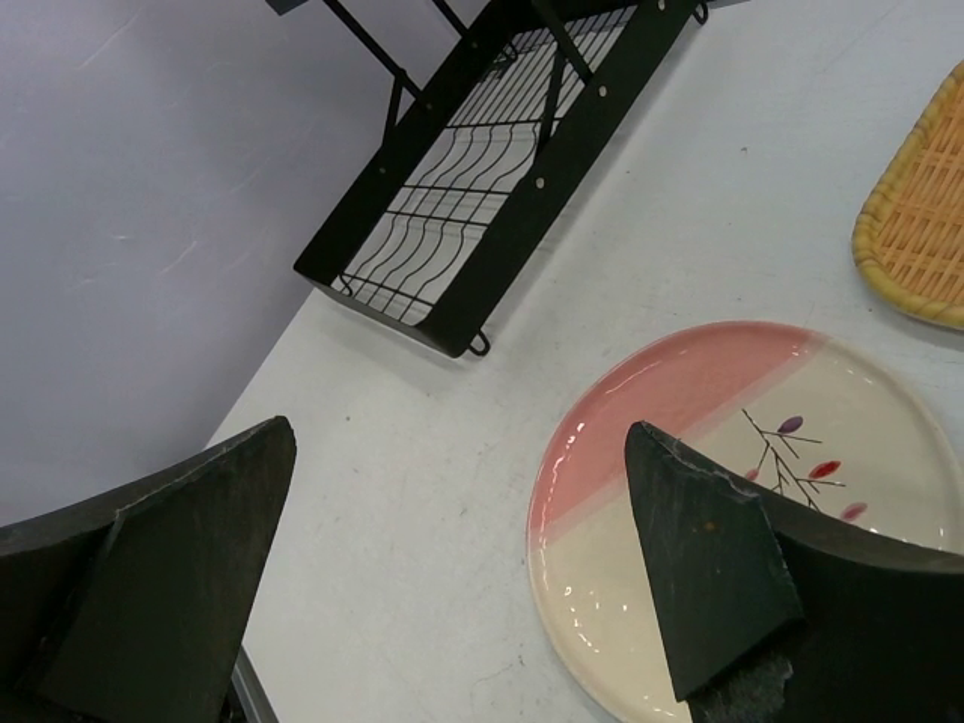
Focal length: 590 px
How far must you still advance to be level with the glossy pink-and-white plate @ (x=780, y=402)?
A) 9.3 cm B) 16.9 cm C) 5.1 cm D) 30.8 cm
A)
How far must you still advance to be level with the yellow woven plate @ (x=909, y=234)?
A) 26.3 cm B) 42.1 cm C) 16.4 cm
C)
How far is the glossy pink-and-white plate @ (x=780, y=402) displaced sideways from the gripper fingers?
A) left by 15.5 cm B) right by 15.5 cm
B)
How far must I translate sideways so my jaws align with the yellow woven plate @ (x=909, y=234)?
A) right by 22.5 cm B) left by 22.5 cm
A)
